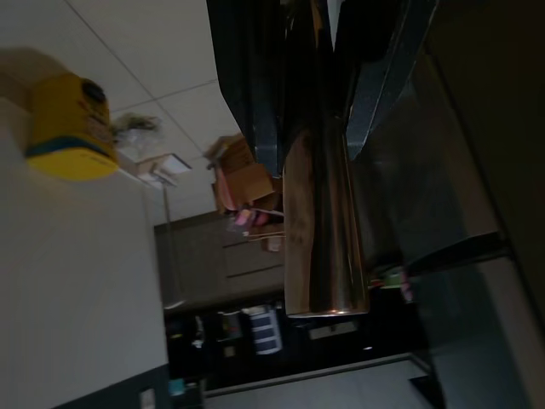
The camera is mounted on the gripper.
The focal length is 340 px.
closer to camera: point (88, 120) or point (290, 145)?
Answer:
point (290, 145)
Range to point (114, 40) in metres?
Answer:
That's 0.826 meters.
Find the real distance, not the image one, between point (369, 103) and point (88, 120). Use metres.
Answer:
Roughly 0.983 meters.
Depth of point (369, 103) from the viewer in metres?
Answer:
Roughly 0.071 meters.
